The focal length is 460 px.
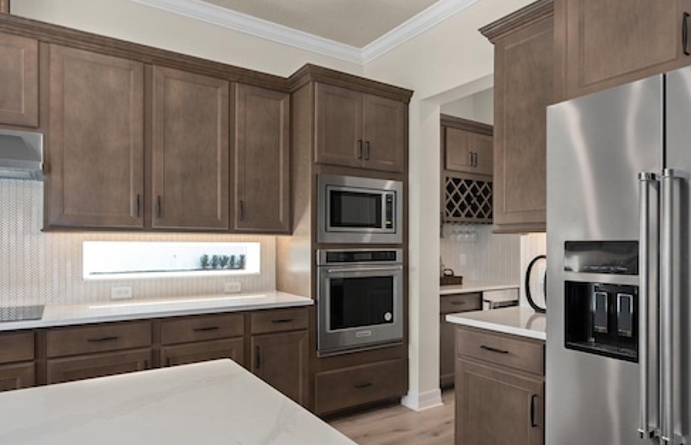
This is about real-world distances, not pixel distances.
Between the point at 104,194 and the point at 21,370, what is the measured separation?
1070mm

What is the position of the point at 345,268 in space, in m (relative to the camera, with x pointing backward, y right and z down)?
(-3.36, 0.00, 0.34)

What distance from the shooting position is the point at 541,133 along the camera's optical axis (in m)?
2.28

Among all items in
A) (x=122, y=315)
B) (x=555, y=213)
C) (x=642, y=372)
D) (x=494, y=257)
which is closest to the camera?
(x=642, y=372)

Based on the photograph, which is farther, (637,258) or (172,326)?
(172,326)

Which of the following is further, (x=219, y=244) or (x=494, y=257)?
(x=494, y=257)

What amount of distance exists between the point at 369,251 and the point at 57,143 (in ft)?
6.96

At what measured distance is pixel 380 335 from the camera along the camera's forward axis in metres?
3.51

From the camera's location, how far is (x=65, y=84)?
2.73m

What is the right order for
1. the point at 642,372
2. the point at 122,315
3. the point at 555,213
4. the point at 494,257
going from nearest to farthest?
the point at 642,372 < the point at 555,213 < the point at 122,315 < the point at 494,257

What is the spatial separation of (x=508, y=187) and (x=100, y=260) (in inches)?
103

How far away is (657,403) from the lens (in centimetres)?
143

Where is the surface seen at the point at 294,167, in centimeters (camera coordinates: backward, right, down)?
(-351, -39, -41)

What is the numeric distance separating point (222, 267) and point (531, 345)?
2346mm

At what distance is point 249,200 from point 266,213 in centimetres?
16

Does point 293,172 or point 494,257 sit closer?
point 293,172

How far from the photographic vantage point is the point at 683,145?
143 centimetres

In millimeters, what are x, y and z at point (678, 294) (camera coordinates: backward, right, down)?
(-1396, 1010, 219)

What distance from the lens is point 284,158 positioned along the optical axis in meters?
3.50

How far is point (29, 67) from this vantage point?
2621 millimetres

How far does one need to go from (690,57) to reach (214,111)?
2637mm

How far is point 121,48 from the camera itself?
288 cm

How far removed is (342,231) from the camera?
337cm
